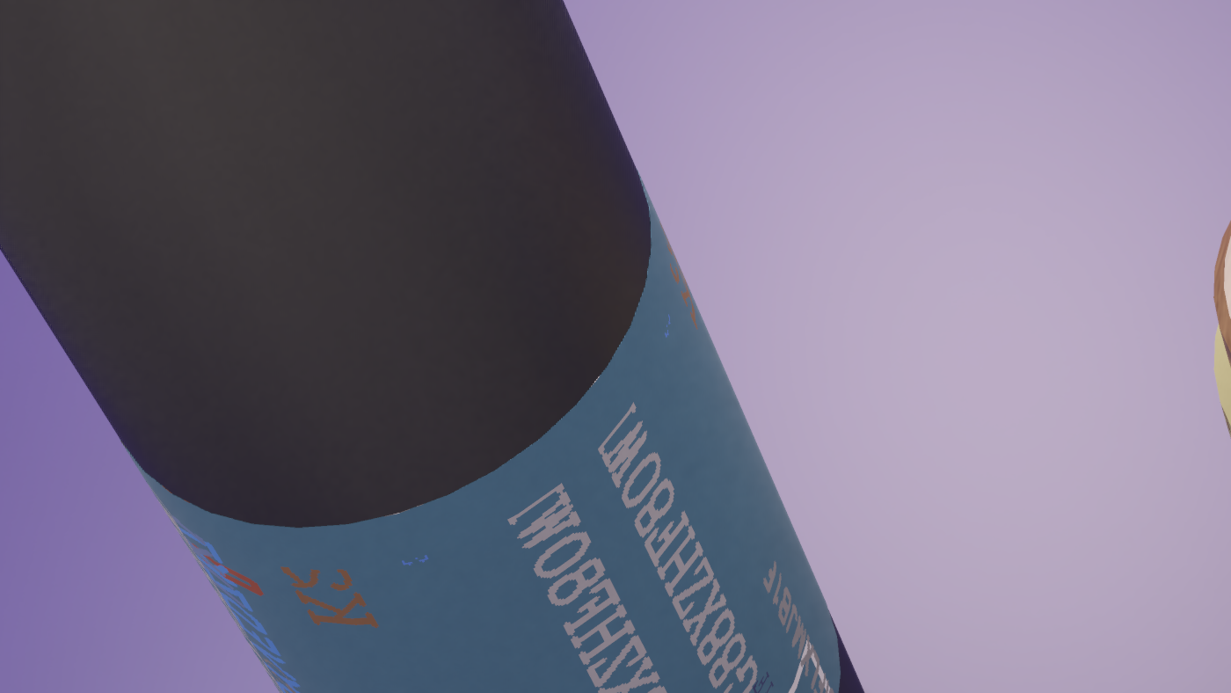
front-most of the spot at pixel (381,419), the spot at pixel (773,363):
The spot at pixel (381,419).
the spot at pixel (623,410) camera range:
58.6 cm.
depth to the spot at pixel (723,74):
83.0 cm.
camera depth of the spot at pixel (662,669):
62.0 cm.
